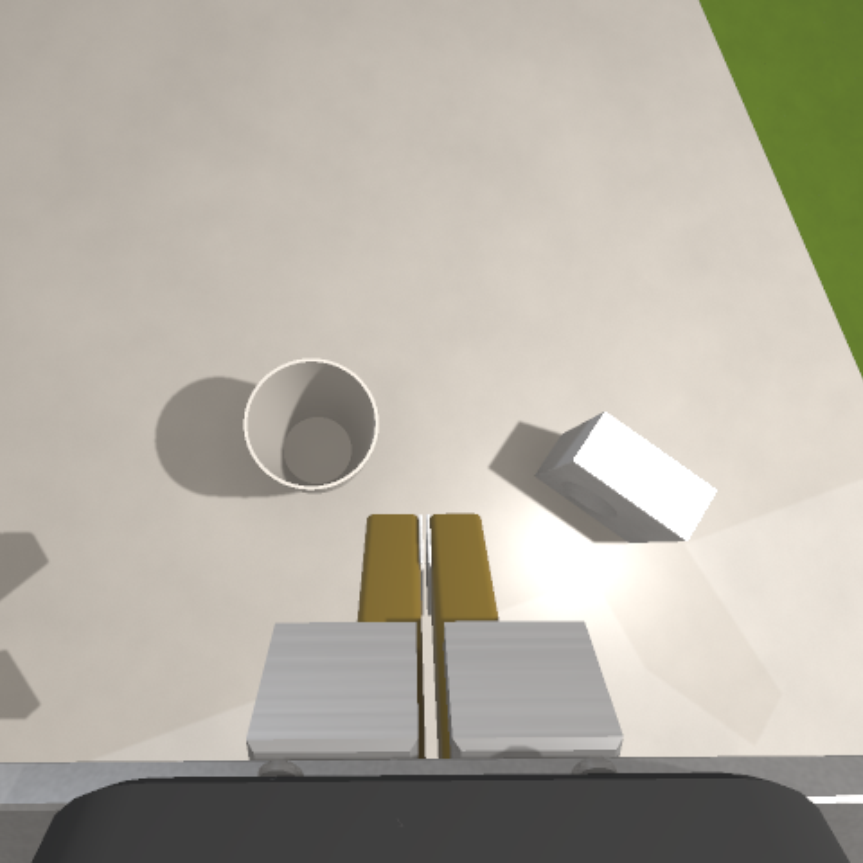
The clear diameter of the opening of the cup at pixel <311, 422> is 5 centimeters.
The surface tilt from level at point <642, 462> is 0°.
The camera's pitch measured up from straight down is 13°.
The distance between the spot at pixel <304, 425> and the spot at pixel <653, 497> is 17 centimeters.
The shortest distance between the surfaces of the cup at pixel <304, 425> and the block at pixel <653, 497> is 9 centimeters.
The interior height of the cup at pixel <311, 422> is 8 centimeters.
